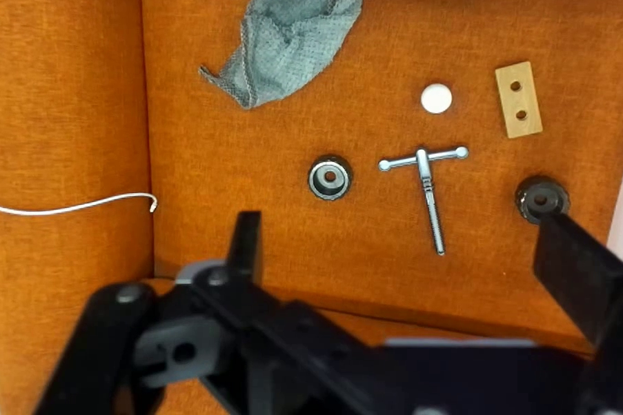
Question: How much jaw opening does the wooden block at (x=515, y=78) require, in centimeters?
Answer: 4.0 cm.

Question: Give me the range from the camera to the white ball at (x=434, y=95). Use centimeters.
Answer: 62.2 cm.

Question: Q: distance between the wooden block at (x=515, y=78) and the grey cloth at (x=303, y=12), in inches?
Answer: 10.7 in.

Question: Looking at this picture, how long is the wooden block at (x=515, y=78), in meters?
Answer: 0.087 m.

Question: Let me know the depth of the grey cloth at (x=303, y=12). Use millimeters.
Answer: 639 mm.

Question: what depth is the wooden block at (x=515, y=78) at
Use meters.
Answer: 0.615 m.

